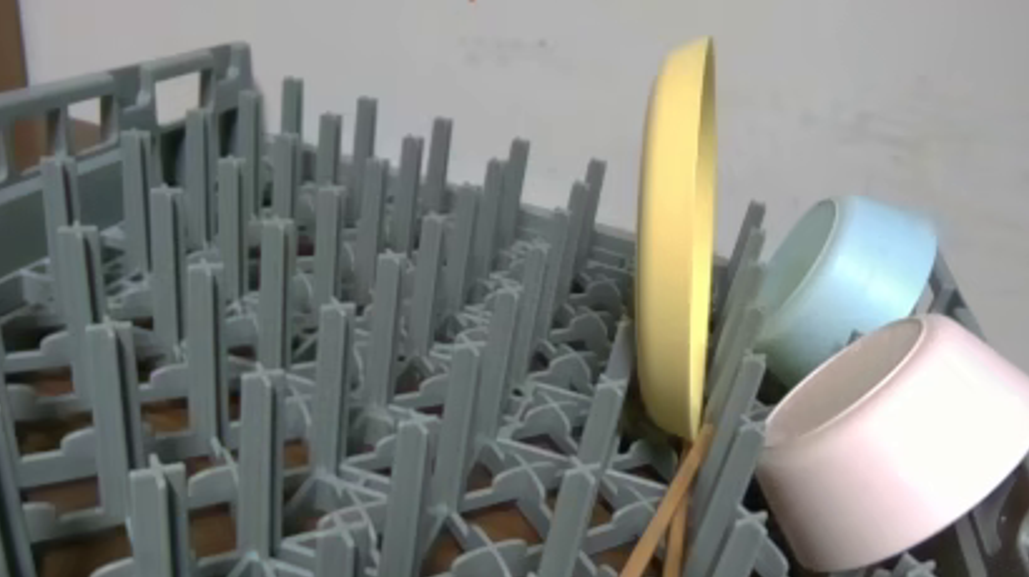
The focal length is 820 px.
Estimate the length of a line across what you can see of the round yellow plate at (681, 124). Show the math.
Real size ≈ 15.5 cm
Edge pixels: (668, 429), (683, 46)
Size in pixels = √((683 - 668)² + (429 - 46)²) = 383 px
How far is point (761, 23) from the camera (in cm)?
53.0
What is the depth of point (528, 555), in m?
0.33
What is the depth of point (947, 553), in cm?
33.6
